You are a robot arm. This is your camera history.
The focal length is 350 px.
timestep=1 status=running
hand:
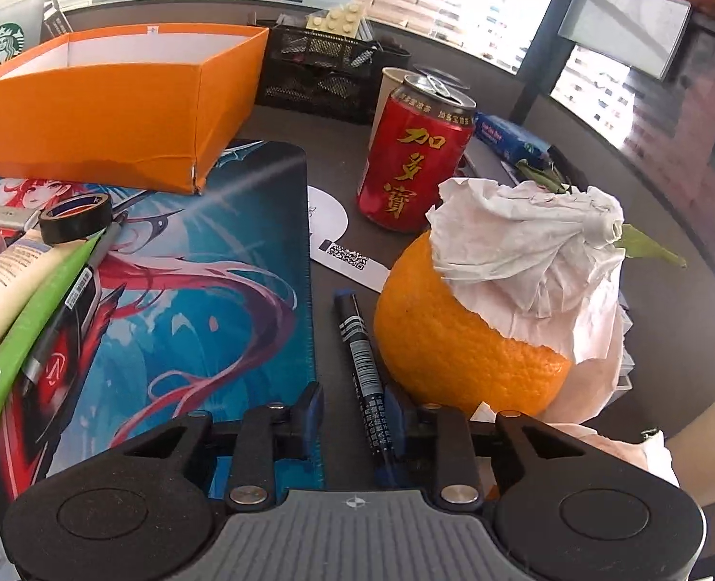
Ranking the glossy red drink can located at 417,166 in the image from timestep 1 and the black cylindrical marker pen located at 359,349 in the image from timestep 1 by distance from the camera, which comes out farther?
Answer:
Farther: the glossy red drink can
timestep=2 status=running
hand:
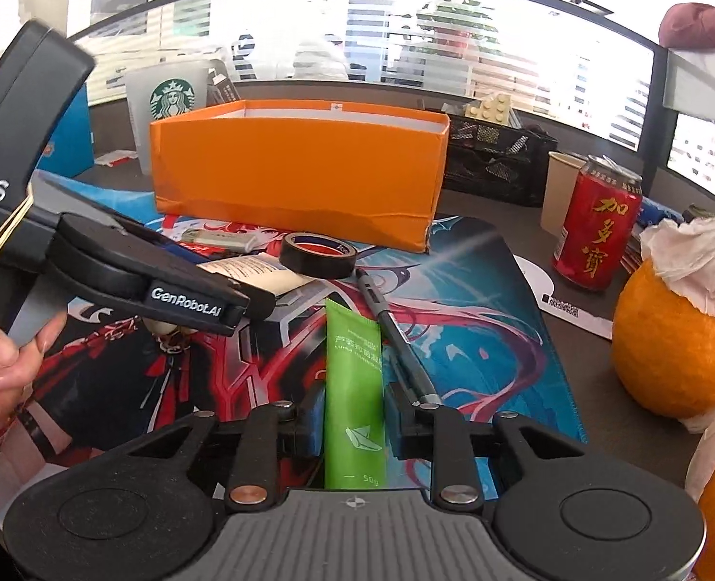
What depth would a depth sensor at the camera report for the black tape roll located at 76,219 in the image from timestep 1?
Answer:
About 17 cm from the camera.
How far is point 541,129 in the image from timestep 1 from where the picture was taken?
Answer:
Estimated at 45 cm.
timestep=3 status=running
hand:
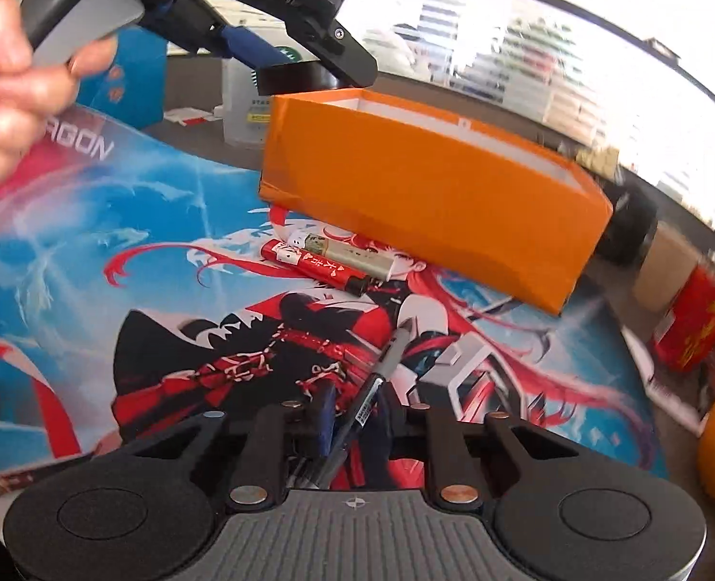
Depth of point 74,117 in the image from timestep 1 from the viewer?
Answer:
It's about 18 cm away.
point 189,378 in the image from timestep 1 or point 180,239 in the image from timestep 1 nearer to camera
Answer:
Going with point 189,378 in the image from timestep 1.
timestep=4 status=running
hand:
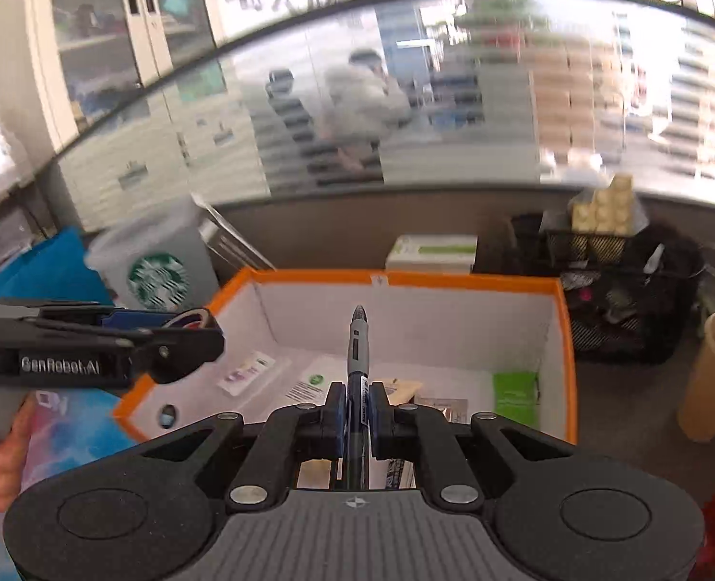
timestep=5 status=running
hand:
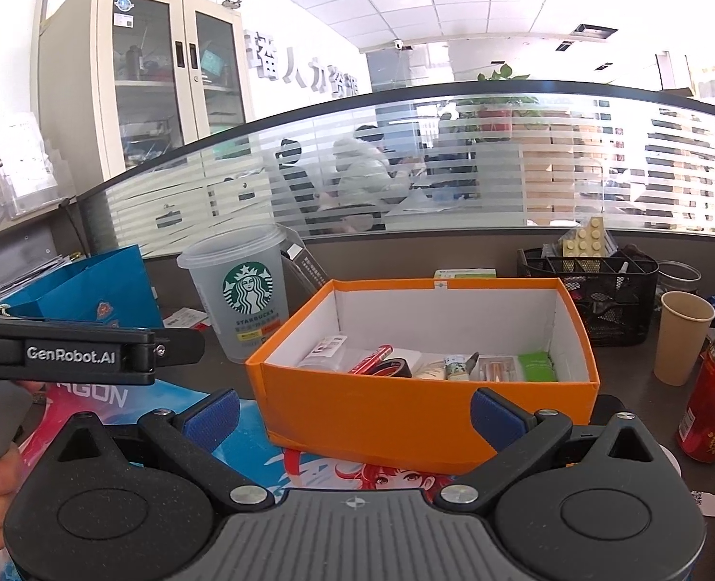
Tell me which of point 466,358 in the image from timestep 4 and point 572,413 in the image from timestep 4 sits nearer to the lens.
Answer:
The closer one is point 572,413 in the image from timestep 4.
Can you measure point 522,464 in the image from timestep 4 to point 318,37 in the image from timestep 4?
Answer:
Around 40 cm.
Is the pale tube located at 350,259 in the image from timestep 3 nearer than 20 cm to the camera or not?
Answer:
No.
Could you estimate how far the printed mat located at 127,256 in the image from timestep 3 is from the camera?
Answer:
It's roughly 23 cm from the lens.
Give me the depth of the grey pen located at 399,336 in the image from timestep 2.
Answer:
20 cm, roughly.
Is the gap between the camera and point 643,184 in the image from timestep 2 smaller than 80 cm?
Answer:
Yes.
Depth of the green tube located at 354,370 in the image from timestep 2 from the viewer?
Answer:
About 14 cm.
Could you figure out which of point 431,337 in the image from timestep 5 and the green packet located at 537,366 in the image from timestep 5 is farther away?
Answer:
It's point 431,337 in the image from timestep 5.
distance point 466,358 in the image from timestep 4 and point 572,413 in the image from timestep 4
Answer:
Looks like 16 cm.
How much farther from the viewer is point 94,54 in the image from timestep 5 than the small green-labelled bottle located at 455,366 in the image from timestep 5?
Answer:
Roughly 28 cm.
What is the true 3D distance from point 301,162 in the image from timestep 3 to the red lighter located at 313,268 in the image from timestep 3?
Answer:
Best guess: 11 cm.
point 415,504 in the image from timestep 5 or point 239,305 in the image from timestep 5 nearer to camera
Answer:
Closer: point 415,504 in the image from timestep 5
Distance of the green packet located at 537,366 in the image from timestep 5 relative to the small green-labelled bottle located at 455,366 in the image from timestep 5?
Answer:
Roughly 10 cm.
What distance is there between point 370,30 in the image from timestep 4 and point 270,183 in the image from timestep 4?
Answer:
23 cm or so.
